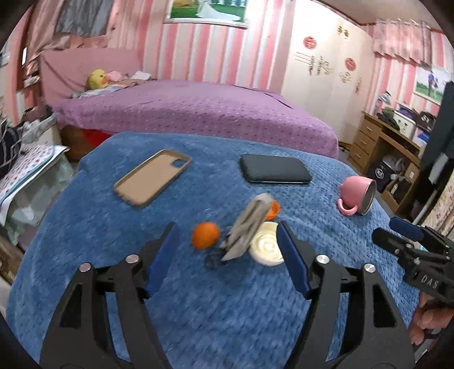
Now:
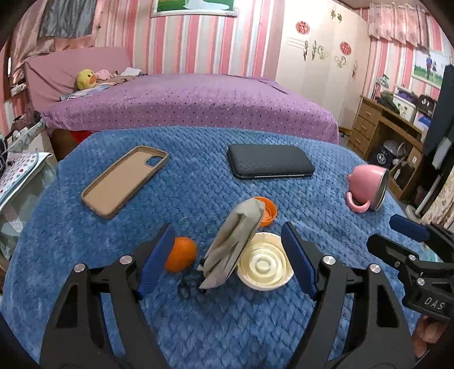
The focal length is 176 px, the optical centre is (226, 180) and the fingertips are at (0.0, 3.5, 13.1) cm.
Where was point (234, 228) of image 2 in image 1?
[252, 211]
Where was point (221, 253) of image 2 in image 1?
[241, 230]
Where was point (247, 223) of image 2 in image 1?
[262, 208]
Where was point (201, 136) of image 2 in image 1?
[218, 146]
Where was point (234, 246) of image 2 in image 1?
[250, 227]
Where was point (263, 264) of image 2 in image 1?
[269, 246]
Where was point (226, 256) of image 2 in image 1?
[244, 234]
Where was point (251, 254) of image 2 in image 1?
[260, 238]
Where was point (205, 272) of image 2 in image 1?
[227, 246]
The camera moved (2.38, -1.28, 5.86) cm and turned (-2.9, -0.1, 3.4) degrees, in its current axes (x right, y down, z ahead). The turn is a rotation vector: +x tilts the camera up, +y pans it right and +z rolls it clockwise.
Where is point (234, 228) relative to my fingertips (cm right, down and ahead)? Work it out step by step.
Same point in image 1: (252, 211)
Lens distortion: small
Without the rotation = (252, 211) rotated by (2.9, 0.1, -3.4) degrees = (254, 200)
Shift in y = 200 - 228 = -28 px
Pixels from centre = 200 - 180 = 20 px
Depth = (focal length * move down - pixels from centre * move ahead) / shift = (176 * (-1.28) - 20 * 5.86) / (-28) = (-225.28 - 117.2) / (-28) = -342.48 / (-28) = 12.2 cm
Right of the camera = (x - centre x) * depth / focal length = (234 - 226) * 12.2 / 176 = 0.6 cm
Down from the camera = (y - centre y) * depth / focal length = (228 - 180) * 12.2 / 176 = 3.3 cm
Offset = (right, down, depth) - fingertips = (0.6, 3.3, 12.2) - (0.0, 3.5, 13.1) = (0.6, -0.2, -0.9) cm
Between the fingers? yes
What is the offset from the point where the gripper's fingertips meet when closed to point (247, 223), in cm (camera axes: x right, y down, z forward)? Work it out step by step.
Same point in image 1: (262, 208)
Lens distortion: small
Without the rotation = (262, 208) rotated by (2.9, 0.1, -3.4) degrees = (263, 197)
Shift in y = 197 - 223 = -26 px
Pixels from centre = 197 - 180 = 17 px
Depth = (focal length * move down - pixels from centre * move ahead) / shift = (176 * (-1.28) - 17 * 5.86) / (-26) = (-225.28 - 99.62) / (-26) = -324.9 / (-26) = 12.5 cm
Right of the camera = (x - centre x) * depth / focal length = (247 - 226) * 12.5 / 176 = 1.5 cm
Down from the camera = (y - centre y) * depth / focal length = (223 - 180) * 12.5 / 176 = 3.1 cm
Offset = (right, down, depth) - fingertips = (1.5, 3.1, 12.5) - (0.0, 3.5, 13.1) = (1.5, -0.4, -0.6) cm
Between the fingers? yes
